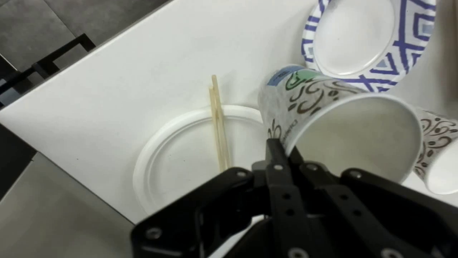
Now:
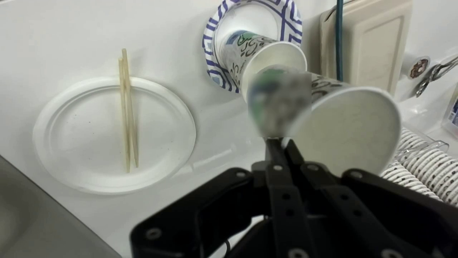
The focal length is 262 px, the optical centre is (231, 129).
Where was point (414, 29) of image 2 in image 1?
out of view
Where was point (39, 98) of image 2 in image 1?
[136, 143]
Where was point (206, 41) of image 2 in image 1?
[306, 45]
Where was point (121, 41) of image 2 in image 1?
[208, 67]
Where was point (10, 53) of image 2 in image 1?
[106, 102]
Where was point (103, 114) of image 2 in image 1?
[197, 150]
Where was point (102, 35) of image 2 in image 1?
[189, 65]
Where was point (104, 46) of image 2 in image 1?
[192, 77]
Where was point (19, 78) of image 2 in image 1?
[117, 125]
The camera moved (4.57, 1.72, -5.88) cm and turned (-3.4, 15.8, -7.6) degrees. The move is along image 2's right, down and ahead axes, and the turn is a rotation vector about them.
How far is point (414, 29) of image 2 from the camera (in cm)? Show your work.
Match in image 1: out of view, so can't triangulate
Estimated depth ≈ 49.6 cm
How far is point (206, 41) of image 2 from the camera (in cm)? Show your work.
Match in image 1: (306, 45)
Lens distortion: small
Without the rotation = (306, 45) rotated by (3.4, -15.8, 7.6) degrees = (244, 37)
Parallax in x = 244 − 206 = 38 px
Pixels from centre = 244 − 231 = 13 px
Depth = (focal length × move right − pixels from centre × move ahead) / parallax = (262 × 4.57 − 13 × (-5.88)) / 38 = (1197.34 − (-76.44)) / 38 = 1273.78 / 38 = 33.5 cm
